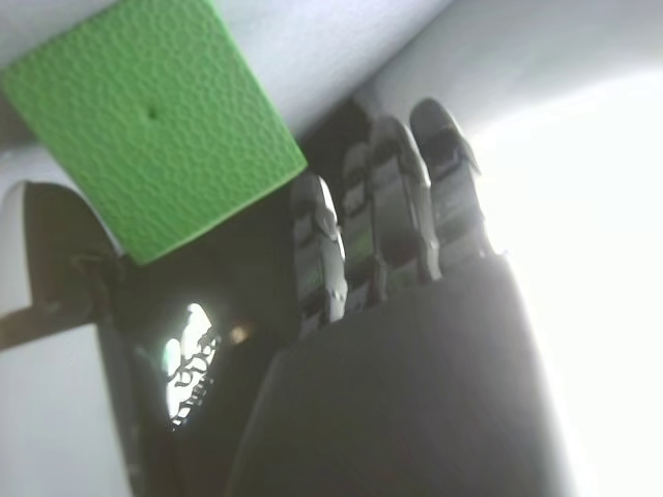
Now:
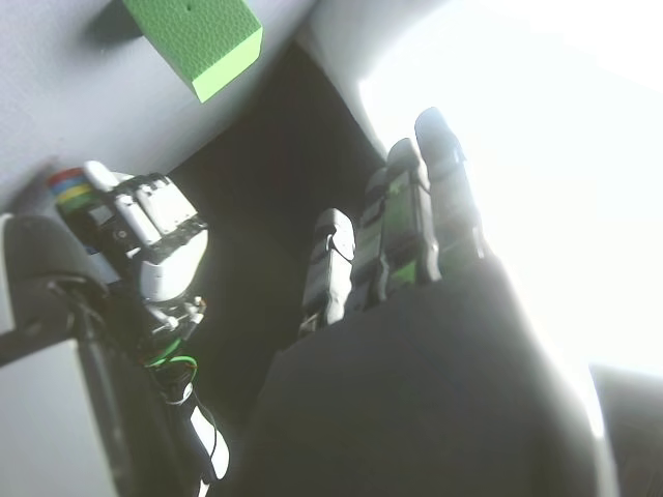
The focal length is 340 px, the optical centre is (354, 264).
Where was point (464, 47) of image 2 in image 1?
[587, 148]
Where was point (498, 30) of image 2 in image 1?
[649, 138]
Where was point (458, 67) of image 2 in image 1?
[571, 171]
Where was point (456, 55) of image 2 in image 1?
[572, 156]
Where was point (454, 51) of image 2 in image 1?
[570, 150]
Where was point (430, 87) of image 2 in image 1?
[522, 186]
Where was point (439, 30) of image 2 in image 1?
[554, 121]
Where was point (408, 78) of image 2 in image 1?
[493, 168]
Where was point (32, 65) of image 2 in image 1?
out of view
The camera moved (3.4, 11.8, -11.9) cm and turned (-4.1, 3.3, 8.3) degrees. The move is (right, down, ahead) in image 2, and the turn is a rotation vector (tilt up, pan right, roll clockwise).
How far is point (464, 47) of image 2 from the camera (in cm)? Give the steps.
Match in image 1: (587, 148)
Lens distortion: small
Corrected for the turn = (587, 148) rotated by (4.1, -3.3, -8.3) degrees = (545, 94)
Disparity in x = 545 - 464 = 81 px
Pixels from centre = 545 - 354 = 191 px
Depth = (focal length × move right - pixels from centre × move ahead) / disparity = (340 × 3.4 - 191 × (-11.9)) / 81 = (1156 - (-2272.9)) / 81 = 3428.9 / 81 = 42.3 cm
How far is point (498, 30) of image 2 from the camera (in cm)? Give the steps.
Match in image 1: (649, 138)
Lens distortion: small
Corrected for the turn = (649, 138) rotated by (4.1, -3.3, -8.3) degrees = (603, 76)
Disparity in x = 603 - 498 = 105 px
Pixels from centre = 603 - 354 = 249 px
Depth = (focal length × move right - pixels from centre × move ahead) / disparity = (340 × 3.4 - 249 × (-11.9)) / 105 = (1156 - (-2963.1)) / 105 = 4119.1 / 105 = 39.2 cm
